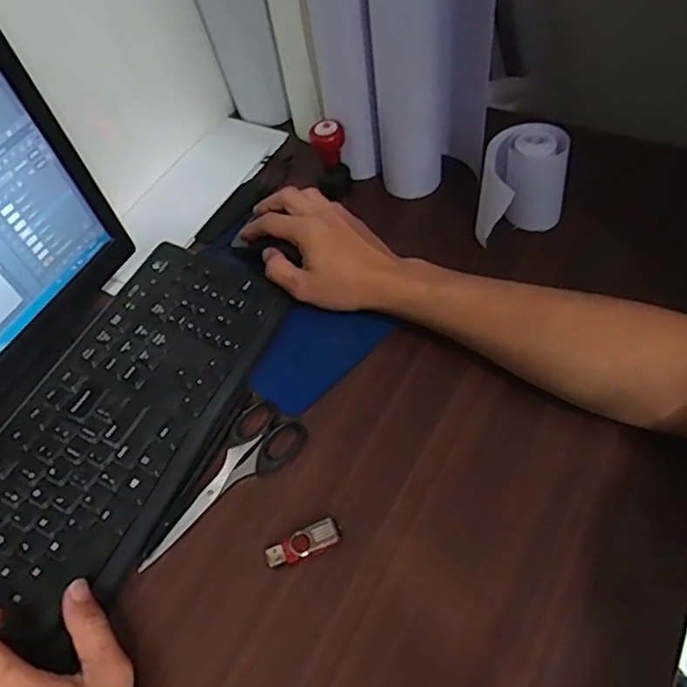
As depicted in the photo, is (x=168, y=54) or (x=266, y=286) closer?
(x=266, y=286)

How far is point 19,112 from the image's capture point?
15.95 inches

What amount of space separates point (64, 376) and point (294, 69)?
391 millimetres

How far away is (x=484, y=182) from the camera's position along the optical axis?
1.839 ft

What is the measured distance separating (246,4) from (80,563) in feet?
1.784

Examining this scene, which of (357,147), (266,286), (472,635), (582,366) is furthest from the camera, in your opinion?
(357,147)

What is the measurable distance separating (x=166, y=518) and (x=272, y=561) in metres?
0.089

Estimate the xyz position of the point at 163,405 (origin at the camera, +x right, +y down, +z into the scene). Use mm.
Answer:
(-146, 51, 493)

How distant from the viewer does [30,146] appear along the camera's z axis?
0.420m

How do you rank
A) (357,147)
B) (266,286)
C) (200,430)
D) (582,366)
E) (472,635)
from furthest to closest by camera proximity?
(357,147), (266,286), (200,430), (582,366), (472,635)

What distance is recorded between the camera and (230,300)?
1.805ft

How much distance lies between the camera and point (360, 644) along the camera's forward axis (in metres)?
0.403

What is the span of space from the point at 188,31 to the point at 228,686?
63.2cm

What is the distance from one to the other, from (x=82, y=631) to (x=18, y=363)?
252 mm

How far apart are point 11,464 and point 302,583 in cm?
24.4

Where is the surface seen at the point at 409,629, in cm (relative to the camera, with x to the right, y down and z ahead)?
(4.4, 18.9, 40.3)

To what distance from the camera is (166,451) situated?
0.474 meters

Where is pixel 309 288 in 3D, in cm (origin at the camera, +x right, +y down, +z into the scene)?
(-3.0, -4.8, 53.2)

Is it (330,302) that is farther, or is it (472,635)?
(330,302)

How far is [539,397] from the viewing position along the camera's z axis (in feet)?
1.574

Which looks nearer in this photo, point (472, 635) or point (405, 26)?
point (472, 635)

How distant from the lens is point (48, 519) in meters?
0.448

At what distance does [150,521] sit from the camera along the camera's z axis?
0.449 metres
